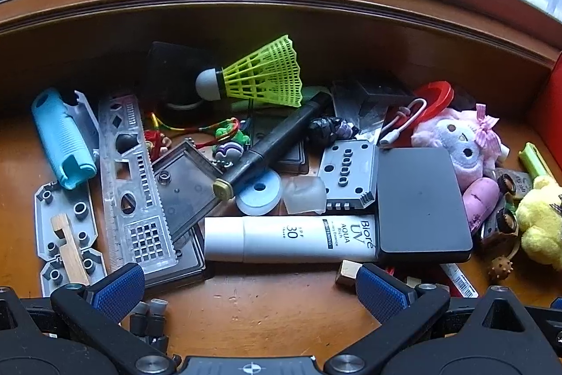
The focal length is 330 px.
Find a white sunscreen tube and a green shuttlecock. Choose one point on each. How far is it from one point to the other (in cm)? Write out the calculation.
White sunscreen tube: at (288, 238), depth ≈ 19.4 cm
Green shuttlecock: at (261, 75), depth ≈ 25.0 cm
Difference in the image plane ≈ 11.9 cm
Depth difference = 25.0 - 19.4 = 5.6 cm
Straight-line distance = √(difference in the image plane² + depth difference²) = √(11.9² + 5.6²) = 13.2 cm
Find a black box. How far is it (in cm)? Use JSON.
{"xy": [421, 207], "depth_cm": 20.2}
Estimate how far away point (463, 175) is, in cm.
22.9
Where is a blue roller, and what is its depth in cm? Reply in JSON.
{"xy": [63, 139], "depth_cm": 22.5}
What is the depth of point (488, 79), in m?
0.312
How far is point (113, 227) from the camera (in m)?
0.177
